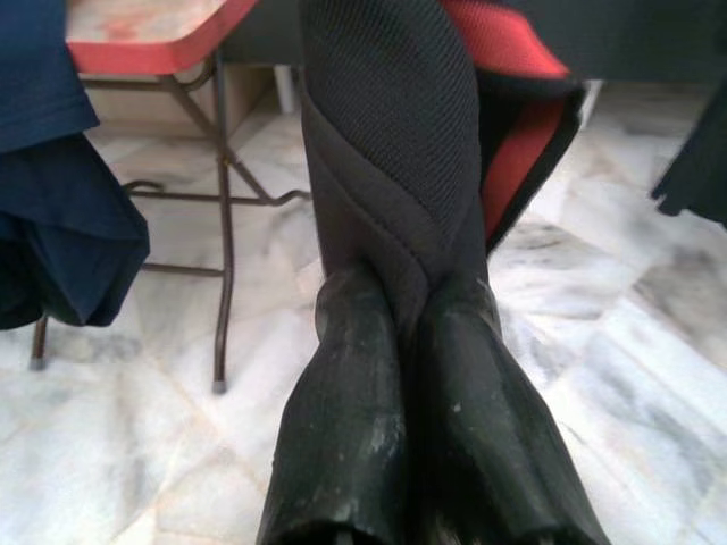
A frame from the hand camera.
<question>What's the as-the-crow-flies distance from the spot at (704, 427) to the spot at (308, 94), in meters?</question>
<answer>0.96 m.</answer>
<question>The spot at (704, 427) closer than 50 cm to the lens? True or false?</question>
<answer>False.</answer>
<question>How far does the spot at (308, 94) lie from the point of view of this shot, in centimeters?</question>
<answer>9 cm.</answer>
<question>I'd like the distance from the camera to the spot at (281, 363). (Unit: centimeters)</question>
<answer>89 cm.</answer>
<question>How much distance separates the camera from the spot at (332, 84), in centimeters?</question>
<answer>9 cm.</answer>
